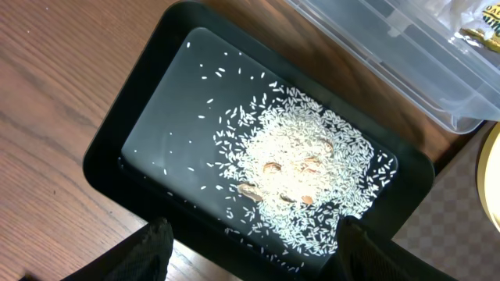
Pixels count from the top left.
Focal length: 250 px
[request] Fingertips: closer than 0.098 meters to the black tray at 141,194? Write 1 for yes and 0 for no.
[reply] 0
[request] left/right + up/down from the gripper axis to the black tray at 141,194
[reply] left: 0.112 meters and down: 0.091 meters
